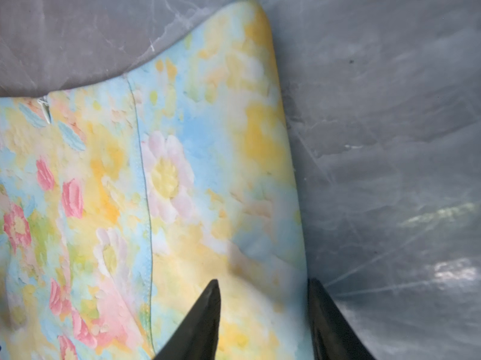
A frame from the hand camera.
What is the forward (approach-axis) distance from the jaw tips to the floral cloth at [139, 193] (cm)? 4 centimeters.
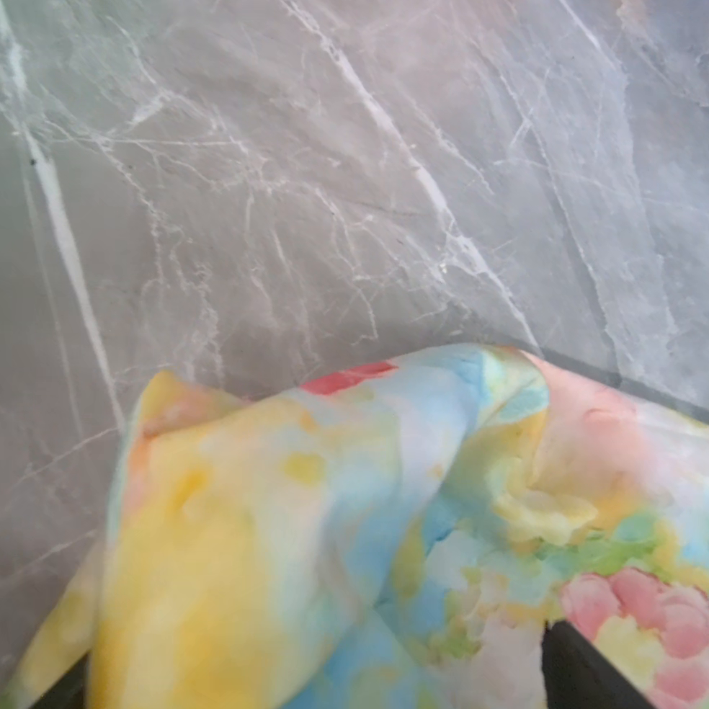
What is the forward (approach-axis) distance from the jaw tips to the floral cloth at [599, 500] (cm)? 5 centimeters.
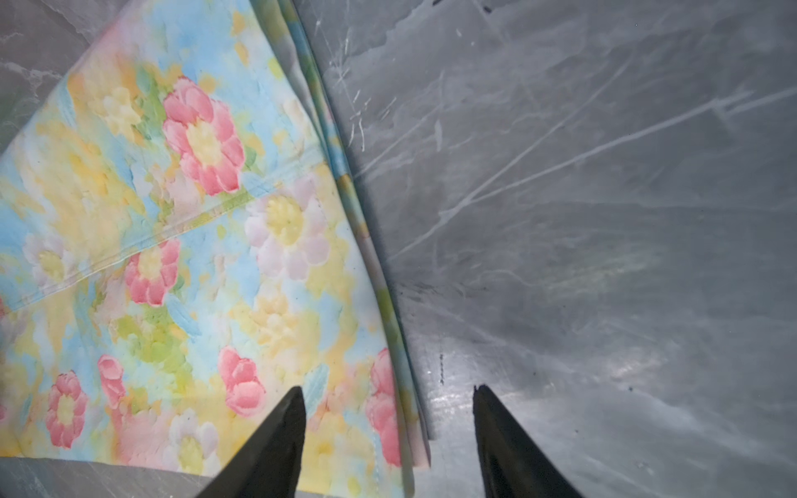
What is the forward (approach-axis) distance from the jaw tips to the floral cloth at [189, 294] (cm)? 7 centimeters.
